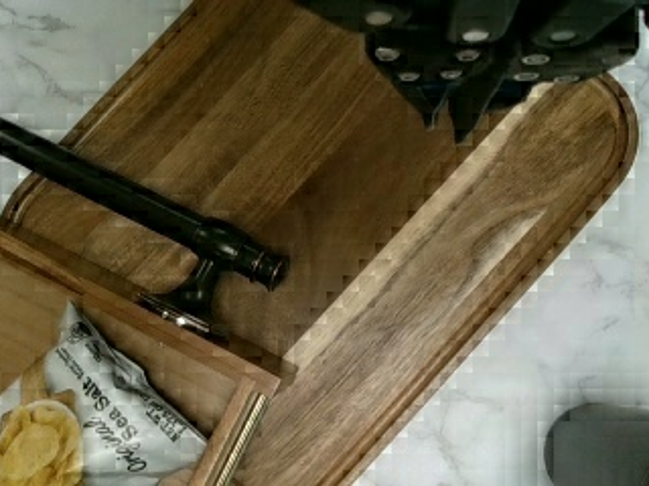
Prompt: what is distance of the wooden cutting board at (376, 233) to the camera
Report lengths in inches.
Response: 16.8

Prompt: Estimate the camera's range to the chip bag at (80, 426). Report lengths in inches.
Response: 14.3

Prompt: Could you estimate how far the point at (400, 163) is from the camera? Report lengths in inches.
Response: 16.9

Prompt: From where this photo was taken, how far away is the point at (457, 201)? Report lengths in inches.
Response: 16.7

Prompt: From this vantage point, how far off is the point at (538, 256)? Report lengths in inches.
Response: 16.6

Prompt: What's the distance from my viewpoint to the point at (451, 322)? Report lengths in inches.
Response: 16.5

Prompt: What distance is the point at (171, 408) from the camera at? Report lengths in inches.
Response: 15.1

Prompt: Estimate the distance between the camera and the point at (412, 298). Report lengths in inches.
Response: 16.6

